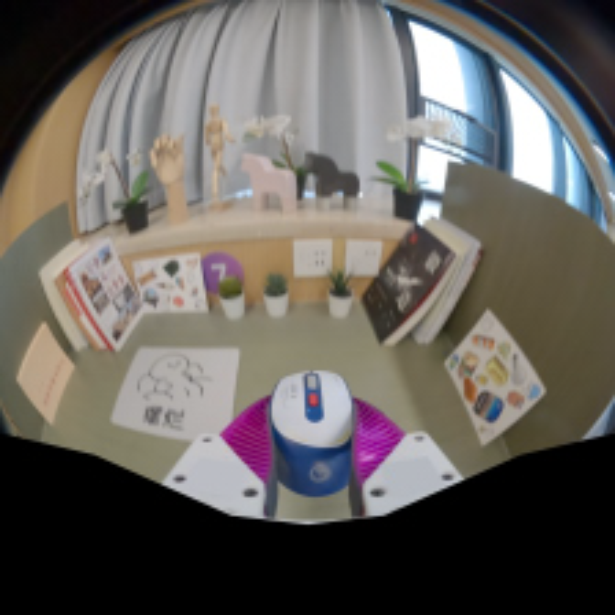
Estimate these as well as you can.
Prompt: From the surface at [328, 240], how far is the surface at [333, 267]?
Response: Best guess: 6.8 cm.

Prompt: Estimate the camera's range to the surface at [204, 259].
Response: Around 52.2 cm.

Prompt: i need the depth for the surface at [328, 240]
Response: I'd estimate 52.2 cm.

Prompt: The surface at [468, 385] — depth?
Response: Roughly 35.7 cm from the viewpoint.

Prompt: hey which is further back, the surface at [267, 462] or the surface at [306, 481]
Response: I'd go with the surface at [306, 481].

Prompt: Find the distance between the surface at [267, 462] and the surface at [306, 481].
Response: Somewhere around 5.0 cm.

